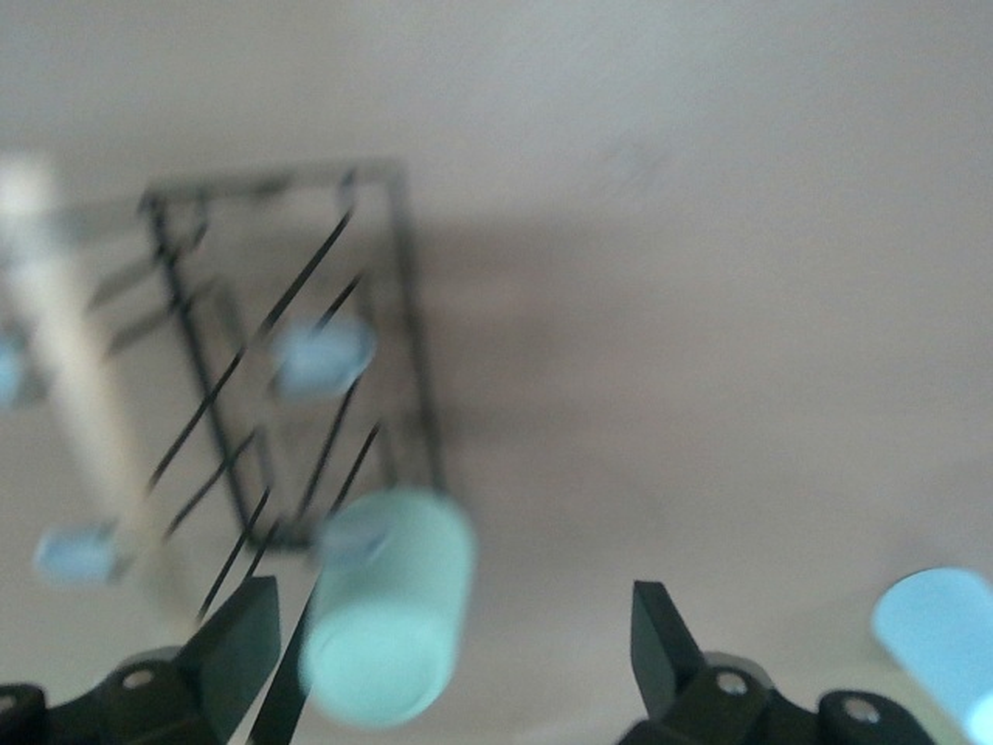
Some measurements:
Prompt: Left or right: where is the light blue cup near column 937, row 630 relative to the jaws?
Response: right

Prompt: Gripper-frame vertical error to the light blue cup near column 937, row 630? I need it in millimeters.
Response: down by 120 mm

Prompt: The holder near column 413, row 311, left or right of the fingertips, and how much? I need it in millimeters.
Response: left by 35 mm

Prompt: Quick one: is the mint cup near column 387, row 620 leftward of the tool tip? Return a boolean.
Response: true

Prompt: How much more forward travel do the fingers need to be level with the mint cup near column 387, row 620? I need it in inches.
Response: 2.2 in

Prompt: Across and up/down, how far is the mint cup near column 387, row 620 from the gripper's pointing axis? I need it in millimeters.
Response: left by 31 mm, down by 38 mm

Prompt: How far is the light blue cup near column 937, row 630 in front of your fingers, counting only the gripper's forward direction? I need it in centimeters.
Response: 18.6 cm

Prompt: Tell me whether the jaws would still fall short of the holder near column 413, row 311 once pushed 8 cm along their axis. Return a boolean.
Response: true

